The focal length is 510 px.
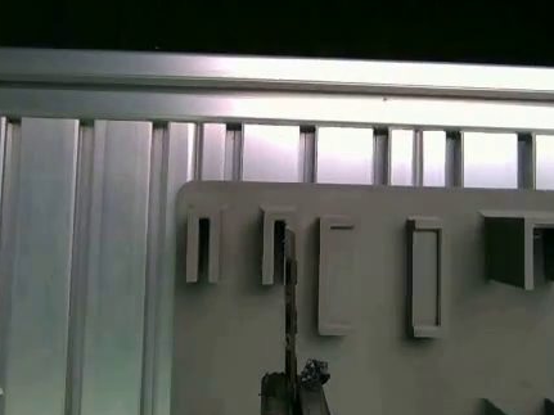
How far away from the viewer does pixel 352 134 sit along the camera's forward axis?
0.274m

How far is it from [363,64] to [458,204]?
9.0 cm

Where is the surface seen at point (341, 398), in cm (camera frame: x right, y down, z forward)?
(3.3, 9.8, 26.7)

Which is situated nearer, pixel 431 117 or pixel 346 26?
pixel 431 117

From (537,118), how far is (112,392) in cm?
27.0

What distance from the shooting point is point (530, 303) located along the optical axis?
27.2cm

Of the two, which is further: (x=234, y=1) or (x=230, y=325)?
(x=234, y=1)

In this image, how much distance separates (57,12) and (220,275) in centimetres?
89.4

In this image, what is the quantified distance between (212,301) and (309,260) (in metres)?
0.054

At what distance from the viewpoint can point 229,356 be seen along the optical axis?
26.4 centimetres

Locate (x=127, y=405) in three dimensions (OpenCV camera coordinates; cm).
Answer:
(-7.8, 10.3, 26.7)

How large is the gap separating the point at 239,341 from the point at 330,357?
0.047m

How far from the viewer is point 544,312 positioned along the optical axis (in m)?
0.272

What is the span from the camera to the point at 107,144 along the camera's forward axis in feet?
0.871

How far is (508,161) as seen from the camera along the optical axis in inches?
10.95

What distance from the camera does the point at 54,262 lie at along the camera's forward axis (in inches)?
10.39

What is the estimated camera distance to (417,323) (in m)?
0.259

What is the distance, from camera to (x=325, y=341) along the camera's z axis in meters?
0.266

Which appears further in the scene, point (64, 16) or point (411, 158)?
point (64, 16)

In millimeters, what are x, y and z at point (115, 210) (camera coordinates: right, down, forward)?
(-85, 1, 266)

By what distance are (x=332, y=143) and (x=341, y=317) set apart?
0.090m
